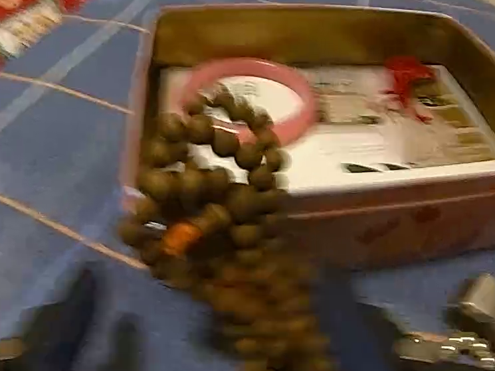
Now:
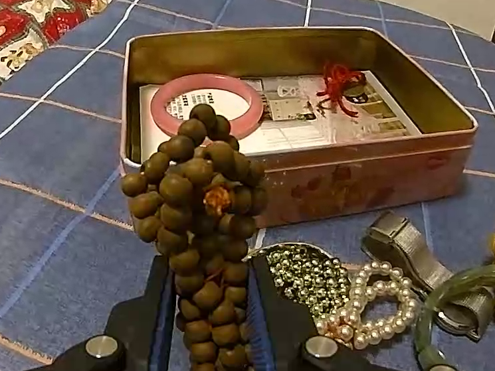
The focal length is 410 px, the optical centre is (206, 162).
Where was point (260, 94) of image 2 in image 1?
[314, 87]
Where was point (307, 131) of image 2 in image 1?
[372, 140]
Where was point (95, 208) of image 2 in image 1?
[98, 236]
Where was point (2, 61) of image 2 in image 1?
[12, 34]
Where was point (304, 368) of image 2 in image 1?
on the gripper
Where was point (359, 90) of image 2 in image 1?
[432, 89]
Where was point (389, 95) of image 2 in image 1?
[467, 99]
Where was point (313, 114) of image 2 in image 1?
[379, 117]
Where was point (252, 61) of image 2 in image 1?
[303, 45]
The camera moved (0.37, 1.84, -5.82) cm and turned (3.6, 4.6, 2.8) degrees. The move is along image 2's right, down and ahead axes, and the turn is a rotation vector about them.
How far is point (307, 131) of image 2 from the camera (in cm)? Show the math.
Match in image 1: (372, 140)
Lens distortion: too large to triangulate
Depth by eye ≈ 27.5 cm
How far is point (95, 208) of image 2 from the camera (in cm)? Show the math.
Match in image 1: (98, 236)
Lens distortion: small
Without the rotation = (98, 236) rotated by (-3.6, -4.6, -2.8) degrees = (65, 271)
Parallax in y = 271 − 208 = 63 px
Pixels from centre = 271 − 162 = 109 px
Depth = (focal length × move down − pixels from centre × move ahead) / parallax = (410 × 1.84 − 109 × (-5.82)) / 63 = (754.4 − (-634.38)) / 63 = 1388.78 / 63 = 22.0 cm
